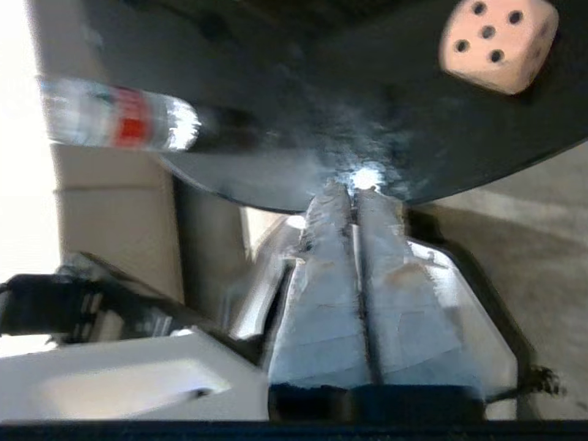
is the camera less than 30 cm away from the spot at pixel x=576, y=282 No.
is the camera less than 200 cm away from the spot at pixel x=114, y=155 Yes.
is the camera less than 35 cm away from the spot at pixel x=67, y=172 No.
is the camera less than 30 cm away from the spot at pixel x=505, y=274 No.
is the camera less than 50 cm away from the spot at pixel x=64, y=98 Yes.
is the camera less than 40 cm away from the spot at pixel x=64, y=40 No.
